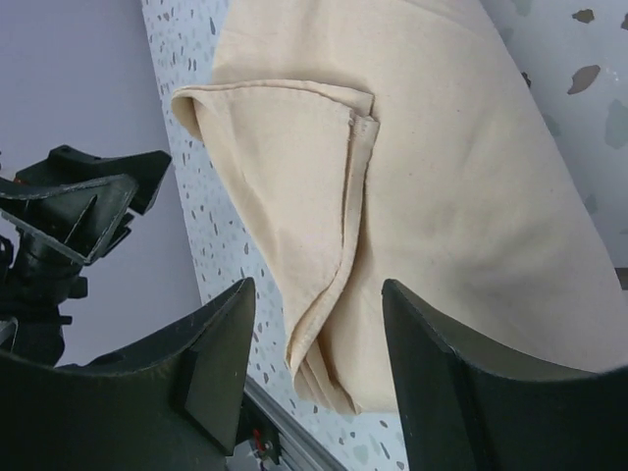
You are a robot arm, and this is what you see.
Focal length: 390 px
<question>Which is nearer to the camera, would you say: the point at 599,140 or the point at 543,204?
a. the point at 599,140
b. the point at 543,204</question>
<answer>b</answer>
<question>distance from camera to the point at 272,134?
a. 24cm
b. 44cm</question>
<answer>a</answer>
<question>By how much does the camera's distance to the point at 536,29 exceed its distance to the point at 151,363?
a. 7cm
b. 11cm</question>
<answer>b</answer>
<question>What's the depth to the point at 224,65?
a. 27cm
b. 13cm
c. 3cm
d. 7cm</question>
<answer>a</answer>
